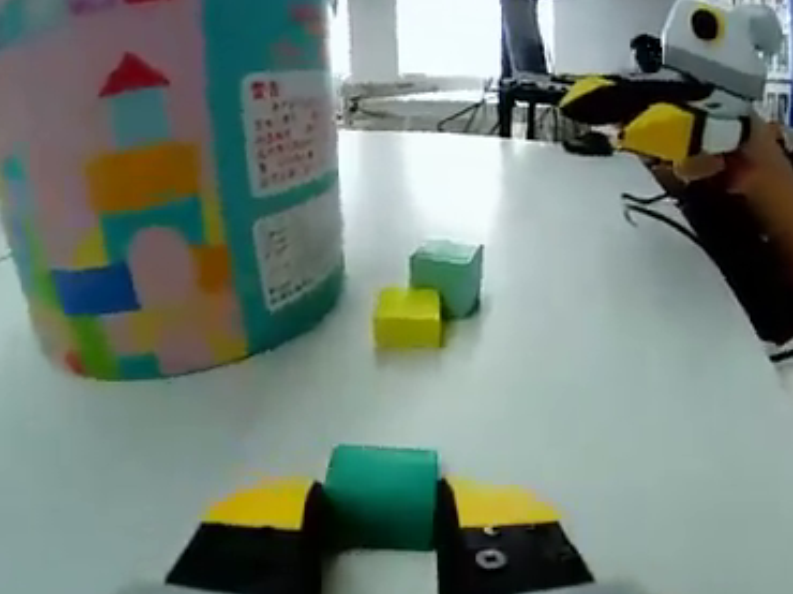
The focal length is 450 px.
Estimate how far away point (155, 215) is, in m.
0.149
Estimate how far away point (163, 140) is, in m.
0.140
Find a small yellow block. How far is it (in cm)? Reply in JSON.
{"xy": [408, 320], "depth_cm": 19.0}
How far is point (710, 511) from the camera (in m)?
0.101
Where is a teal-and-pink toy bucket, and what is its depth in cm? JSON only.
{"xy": [155, 9], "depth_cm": 11.9}
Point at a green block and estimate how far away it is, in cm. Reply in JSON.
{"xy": [378, 487], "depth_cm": 11.2}
